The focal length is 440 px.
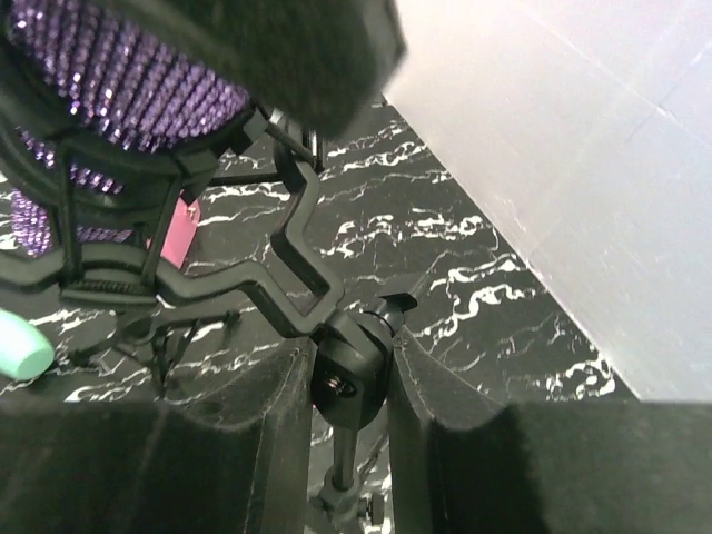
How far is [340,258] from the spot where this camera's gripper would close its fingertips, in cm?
38.3

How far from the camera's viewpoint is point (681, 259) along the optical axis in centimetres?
40.2

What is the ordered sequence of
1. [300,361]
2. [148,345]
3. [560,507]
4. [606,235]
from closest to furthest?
[560,507] < [300,361] < [148,345] < [606,235]

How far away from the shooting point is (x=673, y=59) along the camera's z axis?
362mm

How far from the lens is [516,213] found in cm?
56.3

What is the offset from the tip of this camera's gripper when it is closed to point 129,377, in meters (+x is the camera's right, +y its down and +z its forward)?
(-0.215, 0.082, 0.264)

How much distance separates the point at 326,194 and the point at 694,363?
1.477 ft

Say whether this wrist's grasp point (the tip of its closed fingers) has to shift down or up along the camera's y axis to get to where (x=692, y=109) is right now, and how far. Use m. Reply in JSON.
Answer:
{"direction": "up", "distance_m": 0.155}

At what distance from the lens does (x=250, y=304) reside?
0.478 meters

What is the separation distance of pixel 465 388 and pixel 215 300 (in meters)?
0.423

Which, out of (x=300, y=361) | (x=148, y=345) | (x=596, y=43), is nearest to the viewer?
(x=300, y=361)

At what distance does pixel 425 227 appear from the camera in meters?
0.581

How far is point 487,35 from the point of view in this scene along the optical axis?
0.522 metres

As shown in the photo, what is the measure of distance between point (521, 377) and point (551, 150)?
256 mm

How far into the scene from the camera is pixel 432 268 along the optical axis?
21.35 inches

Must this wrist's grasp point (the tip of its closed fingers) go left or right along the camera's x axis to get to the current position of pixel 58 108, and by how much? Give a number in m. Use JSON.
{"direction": "left", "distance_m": 0.056}

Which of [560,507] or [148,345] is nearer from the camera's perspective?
[560,507]

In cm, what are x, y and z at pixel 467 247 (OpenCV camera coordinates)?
(14.5, -3.1, 57.1)

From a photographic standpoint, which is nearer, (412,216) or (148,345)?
(148,345)

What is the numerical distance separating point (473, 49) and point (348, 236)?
0.284 metres

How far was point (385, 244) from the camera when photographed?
555 millimetres

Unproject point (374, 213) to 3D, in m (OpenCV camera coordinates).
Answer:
(0.024, -0.078, 0.583)

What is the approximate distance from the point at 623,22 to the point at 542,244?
24.4 centimetres

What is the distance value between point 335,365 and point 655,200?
0.417 metres

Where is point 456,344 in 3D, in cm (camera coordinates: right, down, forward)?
(11.1, 8.1, 48.5)

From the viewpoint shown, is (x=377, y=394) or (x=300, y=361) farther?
(x=377, y=394)

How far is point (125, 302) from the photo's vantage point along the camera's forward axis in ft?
0.367
